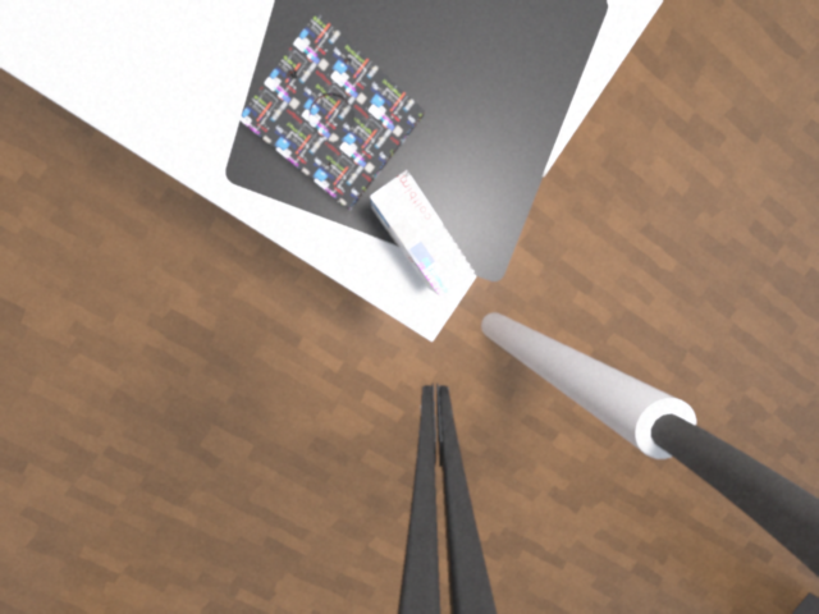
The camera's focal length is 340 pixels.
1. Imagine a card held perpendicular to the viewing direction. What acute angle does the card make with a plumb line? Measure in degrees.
80 degrees
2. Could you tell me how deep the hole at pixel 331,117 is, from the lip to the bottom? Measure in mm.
8 mm
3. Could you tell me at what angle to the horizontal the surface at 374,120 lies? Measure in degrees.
0 degrees
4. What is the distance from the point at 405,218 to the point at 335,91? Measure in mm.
173 mm
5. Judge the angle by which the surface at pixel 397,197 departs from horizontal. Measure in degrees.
0 degrees
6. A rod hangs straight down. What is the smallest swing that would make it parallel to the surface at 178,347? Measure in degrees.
90 degrees
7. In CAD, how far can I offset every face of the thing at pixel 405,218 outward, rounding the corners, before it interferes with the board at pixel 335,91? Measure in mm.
18 mm
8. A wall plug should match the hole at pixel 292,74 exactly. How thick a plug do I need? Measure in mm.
11 mm
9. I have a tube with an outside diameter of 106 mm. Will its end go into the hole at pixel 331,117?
no
